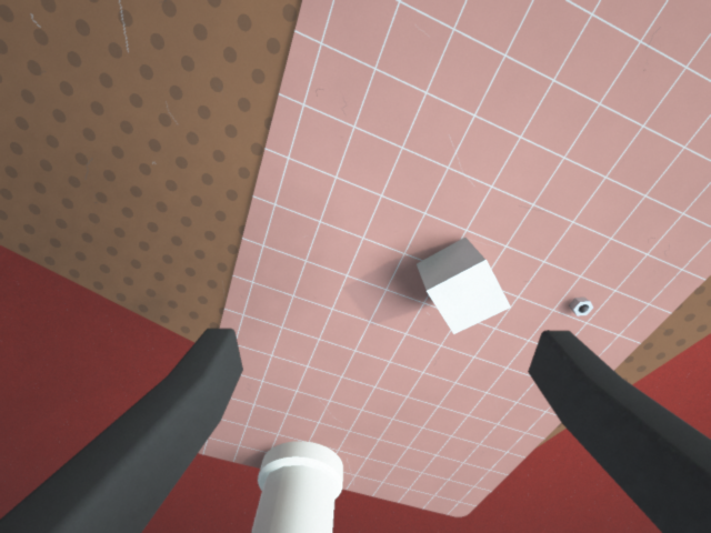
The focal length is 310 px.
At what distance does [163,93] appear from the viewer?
0.627ft

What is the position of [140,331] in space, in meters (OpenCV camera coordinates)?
(-0.833, 0.252, 1.200)

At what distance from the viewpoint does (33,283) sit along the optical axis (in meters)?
1.114

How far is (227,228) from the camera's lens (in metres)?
0.228

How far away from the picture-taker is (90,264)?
0.243 m

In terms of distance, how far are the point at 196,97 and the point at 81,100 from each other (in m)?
0.072

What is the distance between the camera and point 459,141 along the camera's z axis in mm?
198

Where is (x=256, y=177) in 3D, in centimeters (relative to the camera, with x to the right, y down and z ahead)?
(-6.8, -6.1, 21.2)

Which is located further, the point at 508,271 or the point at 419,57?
the point at 508,271

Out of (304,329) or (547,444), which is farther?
(547,444)

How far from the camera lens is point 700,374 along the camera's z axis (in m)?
1.259

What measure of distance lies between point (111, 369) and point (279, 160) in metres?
1.532

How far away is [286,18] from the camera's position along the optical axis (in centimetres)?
17.4

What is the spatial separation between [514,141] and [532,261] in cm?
9.0

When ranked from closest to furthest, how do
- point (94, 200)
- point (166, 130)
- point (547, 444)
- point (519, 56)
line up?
1. point (519, 56)
2. point (166, 130)
3. point (94, 200)
4. point (547, 444)

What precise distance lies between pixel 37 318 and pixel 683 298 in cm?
175.2

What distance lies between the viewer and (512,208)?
21.6 centimetres
